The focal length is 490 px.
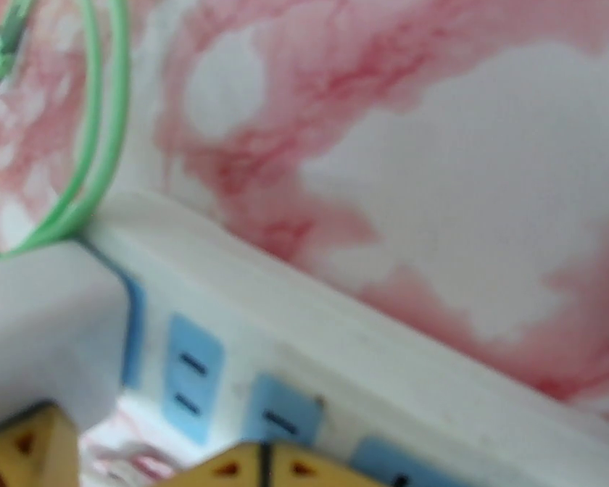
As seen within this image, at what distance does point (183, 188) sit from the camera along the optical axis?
13.1cm

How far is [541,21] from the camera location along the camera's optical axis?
74 mm

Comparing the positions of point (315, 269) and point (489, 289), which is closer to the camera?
point (489, 289)

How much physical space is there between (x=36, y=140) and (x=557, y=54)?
183mm

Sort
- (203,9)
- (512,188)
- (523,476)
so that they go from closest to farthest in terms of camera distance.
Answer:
(523,476) → (512,188) → (203,9)

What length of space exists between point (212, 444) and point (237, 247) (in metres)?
0.05

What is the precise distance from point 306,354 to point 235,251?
3.4 cm

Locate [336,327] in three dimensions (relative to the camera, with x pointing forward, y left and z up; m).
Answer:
(0.089, -0.006, -0.016)

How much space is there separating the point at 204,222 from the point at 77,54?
0.280 feet

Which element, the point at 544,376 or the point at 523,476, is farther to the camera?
the point at 544,376

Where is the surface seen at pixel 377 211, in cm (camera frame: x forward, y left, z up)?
(10.2, -1.6, 0.7)

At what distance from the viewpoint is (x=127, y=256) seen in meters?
0.10

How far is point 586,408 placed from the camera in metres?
0.09

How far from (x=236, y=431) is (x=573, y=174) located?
0.275 feet

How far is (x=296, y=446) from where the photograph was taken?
0.09m

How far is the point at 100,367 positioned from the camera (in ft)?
0.34

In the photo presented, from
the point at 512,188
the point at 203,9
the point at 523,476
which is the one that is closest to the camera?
the point at 523,476

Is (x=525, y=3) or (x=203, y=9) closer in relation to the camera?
(x=525, y=3)

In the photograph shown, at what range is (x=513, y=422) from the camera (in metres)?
0.07

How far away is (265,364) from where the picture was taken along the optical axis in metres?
0.09

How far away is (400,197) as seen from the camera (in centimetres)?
9.9

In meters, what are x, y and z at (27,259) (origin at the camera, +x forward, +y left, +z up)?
(0.098, 0.063, -0.004)
